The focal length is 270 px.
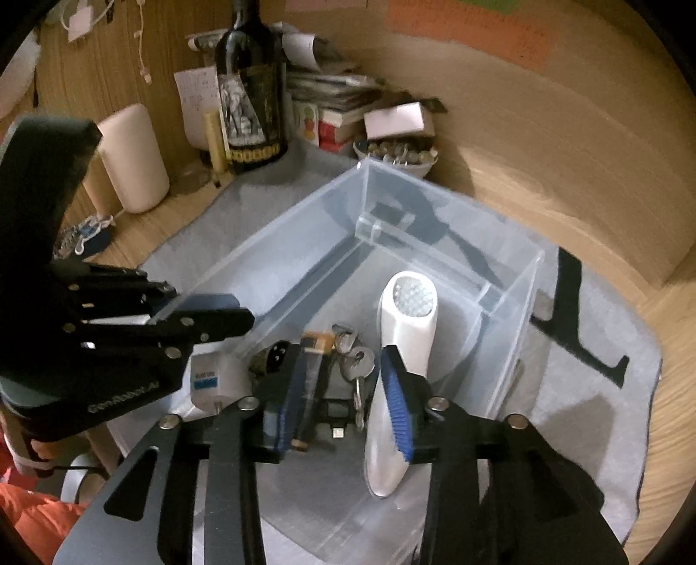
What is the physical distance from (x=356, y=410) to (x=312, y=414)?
2.7cm

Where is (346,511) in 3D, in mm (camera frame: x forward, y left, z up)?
(123, -3, -137)

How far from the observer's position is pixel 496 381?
0.358 ft

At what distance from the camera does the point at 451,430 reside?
0.065m

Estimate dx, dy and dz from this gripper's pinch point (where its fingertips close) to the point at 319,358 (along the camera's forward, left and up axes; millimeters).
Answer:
(40, 15, -9)

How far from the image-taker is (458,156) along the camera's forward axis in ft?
1.029

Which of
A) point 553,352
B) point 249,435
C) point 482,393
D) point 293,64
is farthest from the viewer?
point 293,64

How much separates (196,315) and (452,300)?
196mm

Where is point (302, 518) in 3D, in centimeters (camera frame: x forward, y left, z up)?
(11.9, 2.4, -14.1)

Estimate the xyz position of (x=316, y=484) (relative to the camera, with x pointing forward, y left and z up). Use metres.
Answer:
(0.134, 0.015, -0.122)

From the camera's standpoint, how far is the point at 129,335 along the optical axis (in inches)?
3.44

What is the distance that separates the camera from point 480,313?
21.2 cm

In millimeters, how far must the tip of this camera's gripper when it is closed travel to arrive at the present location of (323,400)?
46

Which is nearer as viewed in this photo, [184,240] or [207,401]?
[207,401]

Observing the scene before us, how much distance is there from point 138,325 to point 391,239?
21.5 cm

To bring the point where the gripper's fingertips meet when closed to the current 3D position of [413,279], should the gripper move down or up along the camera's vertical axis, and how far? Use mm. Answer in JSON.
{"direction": "up", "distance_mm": 43}

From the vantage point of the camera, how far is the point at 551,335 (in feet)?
0.651

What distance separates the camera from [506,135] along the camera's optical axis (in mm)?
252

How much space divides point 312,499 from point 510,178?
403mm

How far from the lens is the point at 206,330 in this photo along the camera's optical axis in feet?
0.415

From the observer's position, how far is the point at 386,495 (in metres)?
0.120

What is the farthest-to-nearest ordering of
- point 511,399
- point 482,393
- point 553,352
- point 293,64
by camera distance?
point 293,64 > point 553,352 > point 511,399 > point 482,393

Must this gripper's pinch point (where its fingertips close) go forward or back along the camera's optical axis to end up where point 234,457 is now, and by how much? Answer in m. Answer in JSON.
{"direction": "back", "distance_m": 0.075}

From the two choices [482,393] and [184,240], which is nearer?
[482,393]

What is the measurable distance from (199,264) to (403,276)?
0.616 ft

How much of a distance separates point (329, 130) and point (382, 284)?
20.2cm

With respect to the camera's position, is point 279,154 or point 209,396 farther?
point 279,154
